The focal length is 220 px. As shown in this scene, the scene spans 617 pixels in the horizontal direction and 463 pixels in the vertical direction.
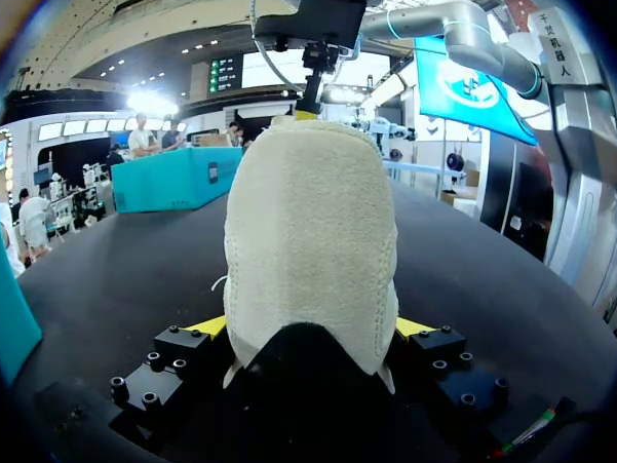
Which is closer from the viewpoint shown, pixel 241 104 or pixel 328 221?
pixel 328 221

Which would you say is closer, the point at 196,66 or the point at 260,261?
the point at 260,261

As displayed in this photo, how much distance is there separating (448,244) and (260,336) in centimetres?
30.6

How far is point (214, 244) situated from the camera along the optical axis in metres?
0.271

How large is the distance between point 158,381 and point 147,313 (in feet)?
0.433

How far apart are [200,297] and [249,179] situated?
0.493 ft

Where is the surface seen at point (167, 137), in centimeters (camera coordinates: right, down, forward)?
(-256.2, -173.0, 308.0)

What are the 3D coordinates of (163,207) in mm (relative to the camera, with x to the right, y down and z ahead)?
(-348, -58, 437)

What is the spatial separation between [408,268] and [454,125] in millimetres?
3975

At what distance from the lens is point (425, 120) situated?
3694 millimetres

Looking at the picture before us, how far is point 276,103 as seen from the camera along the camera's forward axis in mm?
5321

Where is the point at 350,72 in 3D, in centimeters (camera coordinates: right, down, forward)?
(112.1, -431.8, 465.4)

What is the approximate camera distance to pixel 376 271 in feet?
0.202

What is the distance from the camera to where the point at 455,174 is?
2190 millimetres

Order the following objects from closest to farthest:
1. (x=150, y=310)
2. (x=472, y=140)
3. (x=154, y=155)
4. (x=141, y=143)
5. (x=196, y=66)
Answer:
(x=150, y=310)
(x=154, y=155)
(x=141, y=143)
(x=472, y=140)
(x=196, y=66)

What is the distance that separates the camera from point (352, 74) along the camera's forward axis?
4.677 m

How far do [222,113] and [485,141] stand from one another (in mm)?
6164

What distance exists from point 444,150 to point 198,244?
1609 mm

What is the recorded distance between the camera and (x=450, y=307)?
151mm

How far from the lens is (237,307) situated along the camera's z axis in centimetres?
6.6

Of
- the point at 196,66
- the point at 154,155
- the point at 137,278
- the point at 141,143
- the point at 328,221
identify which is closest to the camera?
the point at 328,221

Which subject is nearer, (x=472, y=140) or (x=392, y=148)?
(x=472, y=140)

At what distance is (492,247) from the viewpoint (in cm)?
25.9
